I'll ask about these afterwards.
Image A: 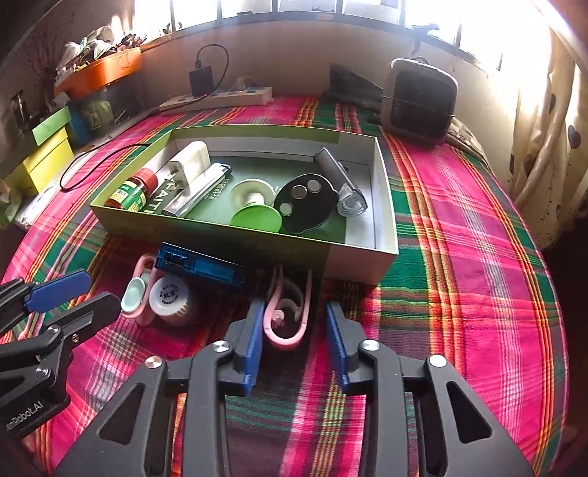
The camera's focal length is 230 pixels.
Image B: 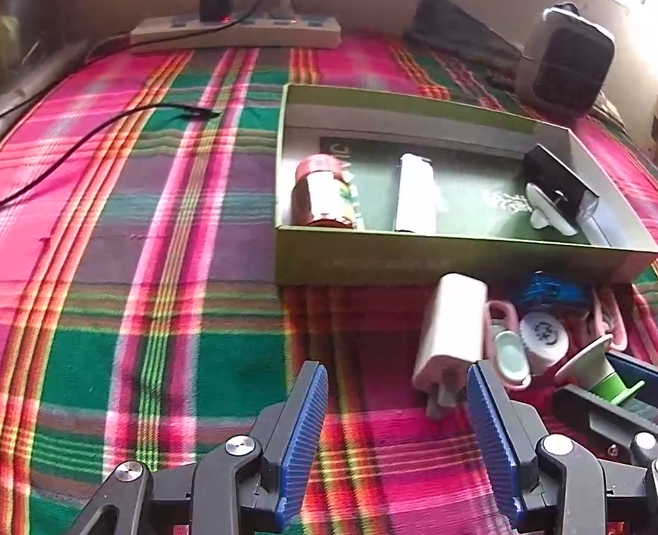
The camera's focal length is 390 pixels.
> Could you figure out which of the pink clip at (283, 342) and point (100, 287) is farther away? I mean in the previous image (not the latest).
I think point (100, 287).
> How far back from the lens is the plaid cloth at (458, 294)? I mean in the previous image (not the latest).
13.1 cm from the camera.
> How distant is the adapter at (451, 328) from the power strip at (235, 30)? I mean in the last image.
About 41.1 cm, straight-line.
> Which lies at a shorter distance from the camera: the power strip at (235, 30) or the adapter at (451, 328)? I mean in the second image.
The adapter is the nearer one.
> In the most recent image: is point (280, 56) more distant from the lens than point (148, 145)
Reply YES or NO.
YES
